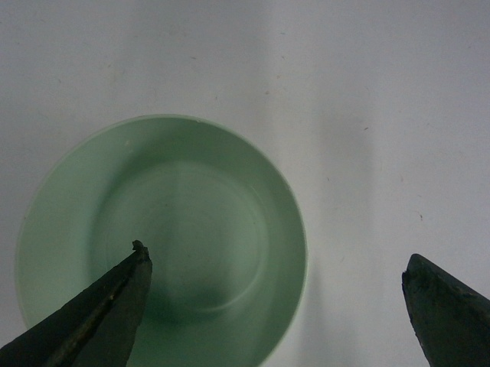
Is the green bowl at (161, 245) less than 4 cm from the gripper's fingertips? Reply YES or NO. NO.
